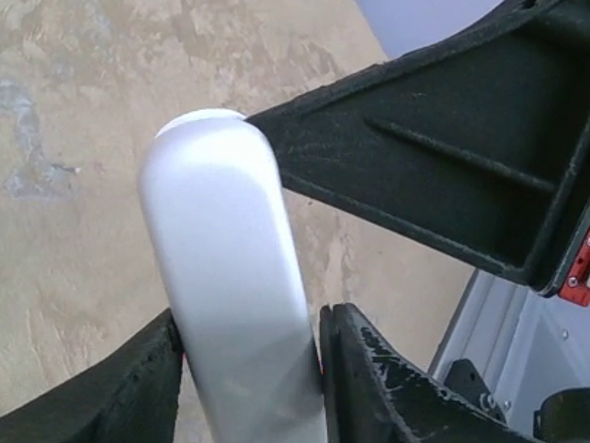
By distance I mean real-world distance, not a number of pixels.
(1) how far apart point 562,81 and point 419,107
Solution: They're about 1.4 inches apart.
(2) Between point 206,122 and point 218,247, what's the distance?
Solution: About 1.0 inches apart.
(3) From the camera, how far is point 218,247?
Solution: Point 218,247 sits about 4.8 inches away.
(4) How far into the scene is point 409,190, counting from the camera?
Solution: Point 409,190 sits about 6.3 inches away.
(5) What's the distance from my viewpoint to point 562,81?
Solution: The depth is 6.0 inches.
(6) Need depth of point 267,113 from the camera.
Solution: Around 6.2 inches.
